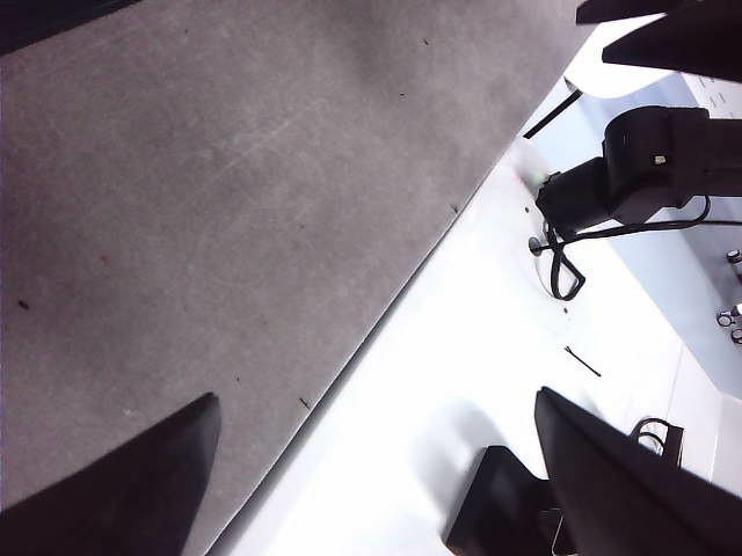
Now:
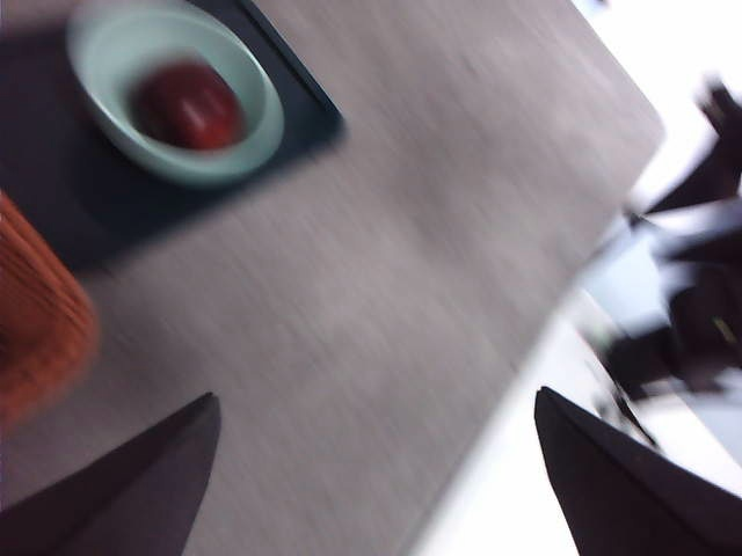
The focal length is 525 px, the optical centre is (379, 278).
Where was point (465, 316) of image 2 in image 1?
[405, 155]
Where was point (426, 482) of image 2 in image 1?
[367, 316]
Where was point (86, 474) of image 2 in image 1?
on the gripper
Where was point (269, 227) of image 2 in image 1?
[177, 35]
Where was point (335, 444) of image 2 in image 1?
[271, 277]
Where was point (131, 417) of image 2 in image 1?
[27, 242]
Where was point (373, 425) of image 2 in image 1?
[312, 260]
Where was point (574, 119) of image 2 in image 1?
out of view
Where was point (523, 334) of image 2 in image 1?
[463, 176]
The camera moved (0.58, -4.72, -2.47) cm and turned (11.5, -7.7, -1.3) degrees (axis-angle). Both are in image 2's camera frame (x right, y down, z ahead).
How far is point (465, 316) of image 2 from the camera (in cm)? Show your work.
Same point in image 1: (405, 155)
Lens distortion: small
Corrected for the turn = (405, 155) rotated by (-11.5, 7.7, 1.3) degrees = (477, 263)
Parallax in y = 263 - 316 = -53 px
Pixels from centre = 263 - 278 = -15 px
Depth = (focal length * move down - pixels from centre * move ahead) / parallax = (525 * (-4.72) - (-15) * (-2.47)) / (-53) = (-2478 - 37.05) / (-53) = -2515.05 / (-53) = 47.5 cm
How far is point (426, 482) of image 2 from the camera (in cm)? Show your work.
Same point in image 1: (367, 316)
Lens distortion: small
Corrected for the turn = (367, 316) rotated by (-11.5, 7.7, 1.3) degrees = (437, 426)
Parallax in y = 426 - 482 = -56 px
Pixels from centre = 426 - 278 = 148 px
Depth = (focal length * move down - pixels from centre * move ahead) / parallax = (525 * (-4.72) - 148 * (-2.47)) / (-56) = (-2478 - (-365.56)) / (-56) = -2112.44 / (-56) = 37.7 cm
